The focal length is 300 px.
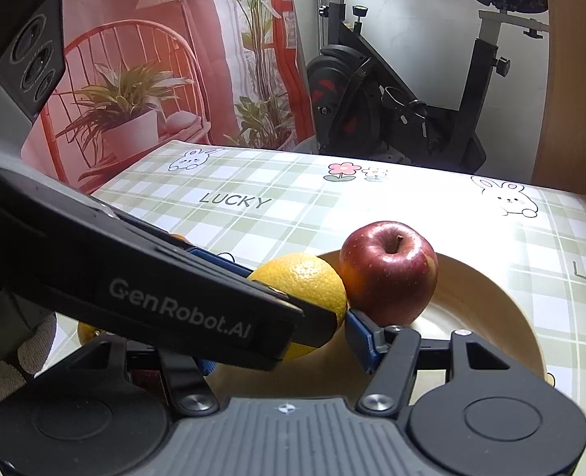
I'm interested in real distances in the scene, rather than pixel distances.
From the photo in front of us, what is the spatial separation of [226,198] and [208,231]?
62mm

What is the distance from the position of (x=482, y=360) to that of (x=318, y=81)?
1235 millimetres

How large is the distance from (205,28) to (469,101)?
72.4cm

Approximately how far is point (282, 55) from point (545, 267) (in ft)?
3.353

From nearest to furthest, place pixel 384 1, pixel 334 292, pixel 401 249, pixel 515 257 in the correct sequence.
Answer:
pixel 334 292
pixel 401 249
pixel 515 257
pixel 384 1

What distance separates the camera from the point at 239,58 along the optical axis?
2.514 ft

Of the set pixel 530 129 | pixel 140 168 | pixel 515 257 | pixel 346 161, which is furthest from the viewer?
pixel 530 129

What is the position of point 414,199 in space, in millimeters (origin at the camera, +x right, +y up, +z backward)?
(124, 39, -294)

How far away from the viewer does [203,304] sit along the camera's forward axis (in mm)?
68

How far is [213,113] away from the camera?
74.6 cm

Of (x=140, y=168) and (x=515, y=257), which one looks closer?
(x=515, y=257)

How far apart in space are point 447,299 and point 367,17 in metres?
1.317

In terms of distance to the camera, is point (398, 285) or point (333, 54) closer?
point (398, 285)

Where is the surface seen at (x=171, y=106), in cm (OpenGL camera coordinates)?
(-28.7, 31.2, -64.1)

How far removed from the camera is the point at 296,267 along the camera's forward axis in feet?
0.440

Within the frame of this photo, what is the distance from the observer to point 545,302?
169 millimetres

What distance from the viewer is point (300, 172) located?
372 mm

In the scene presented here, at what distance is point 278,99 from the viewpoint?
0.983m

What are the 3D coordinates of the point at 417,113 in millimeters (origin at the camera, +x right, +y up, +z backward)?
(315, 312, -688)

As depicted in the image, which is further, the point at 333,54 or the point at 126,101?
the point at 333,54

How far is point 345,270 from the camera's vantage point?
0.554ft

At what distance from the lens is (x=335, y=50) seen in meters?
0.960

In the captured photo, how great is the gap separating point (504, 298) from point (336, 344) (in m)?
0.110
